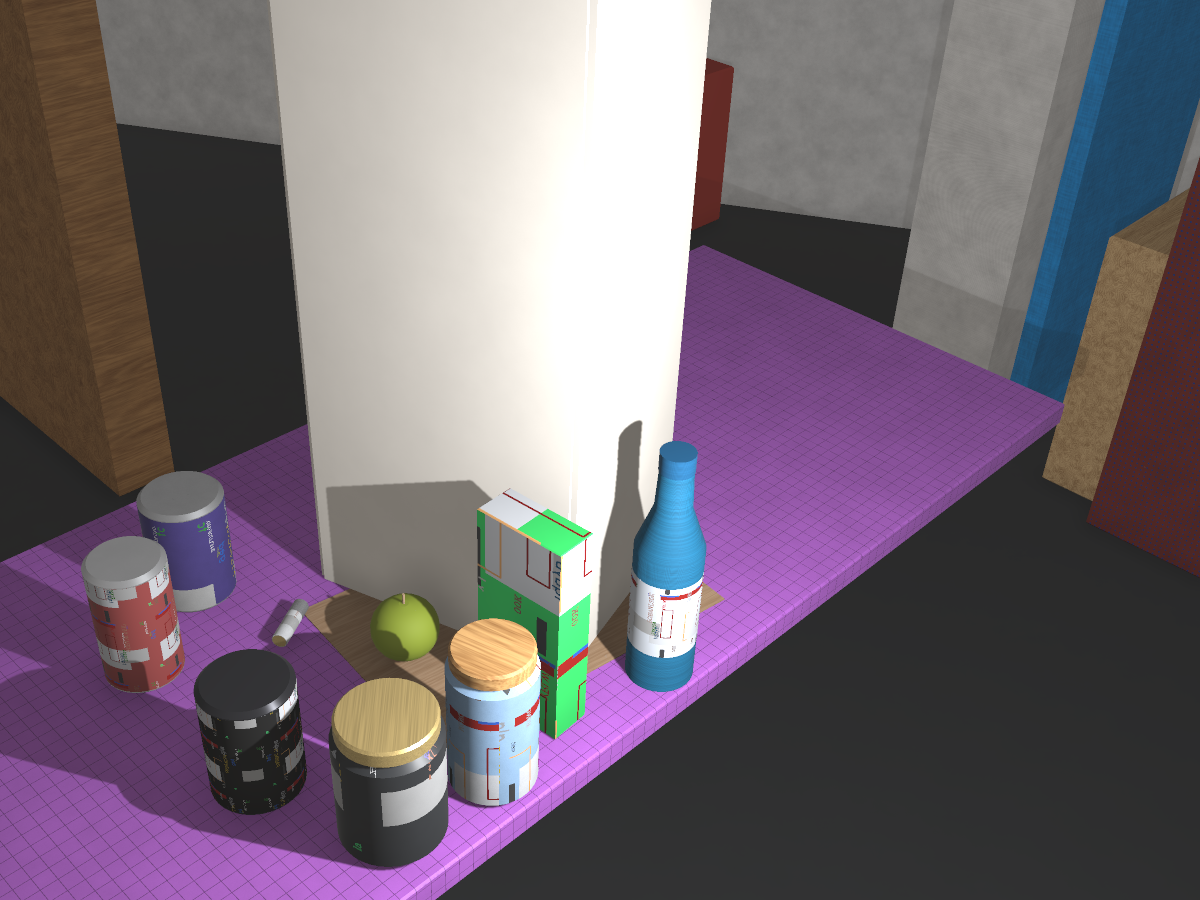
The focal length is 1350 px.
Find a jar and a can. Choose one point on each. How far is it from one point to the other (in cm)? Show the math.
Jar: pixel (492, 711), depth ≈ 98.8 cm
Can: pixel (134, 613), depth ≈ 108.4 cm
Gap in the image plane ≈ 30.1 cm
Depth gap = 108.4 − 98.8 = 9.6 cm
Distance = √(gap in the image plane² + depth gap²) = √(30.1² + 9.6²) = 31.6 cm
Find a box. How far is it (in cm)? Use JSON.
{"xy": [540, 594], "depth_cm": 103.9}
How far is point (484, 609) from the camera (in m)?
1.097
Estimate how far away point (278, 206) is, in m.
3.502
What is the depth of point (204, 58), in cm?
374.1
